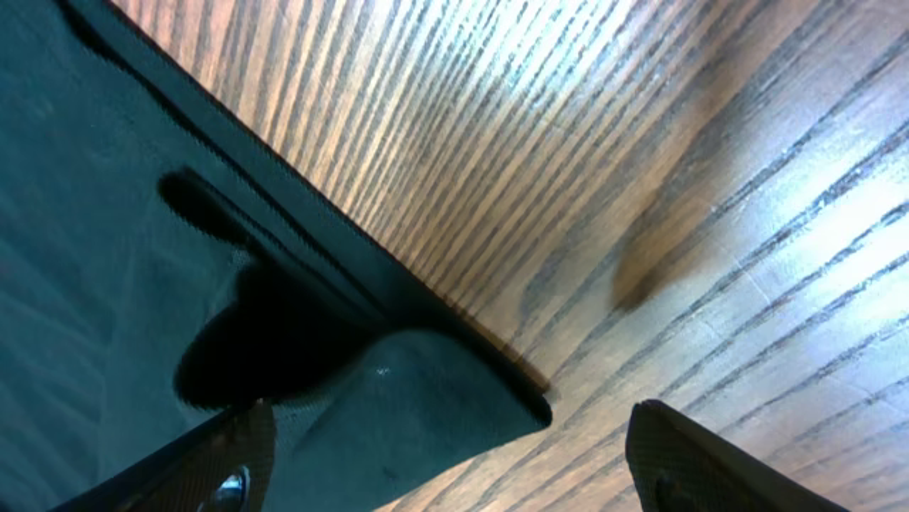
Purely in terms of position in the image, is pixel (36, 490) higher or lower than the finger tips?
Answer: lower
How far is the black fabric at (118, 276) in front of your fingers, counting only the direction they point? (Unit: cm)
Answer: 7.1 cm
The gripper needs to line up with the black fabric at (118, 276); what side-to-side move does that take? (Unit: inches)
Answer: left 4.7 in
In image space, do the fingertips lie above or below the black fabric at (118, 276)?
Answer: below
